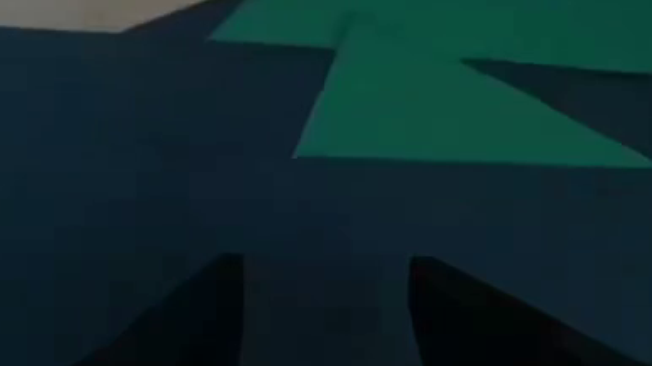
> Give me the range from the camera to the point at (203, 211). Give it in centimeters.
It's 12 cm away.
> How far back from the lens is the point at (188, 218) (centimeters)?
The depth is 12 cm.
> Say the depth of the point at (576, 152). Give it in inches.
Looks like 6 in.
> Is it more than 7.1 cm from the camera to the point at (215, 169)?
yes
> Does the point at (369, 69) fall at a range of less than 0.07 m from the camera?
no
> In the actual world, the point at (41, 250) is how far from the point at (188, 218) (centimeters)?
They're about 3 cm apart.
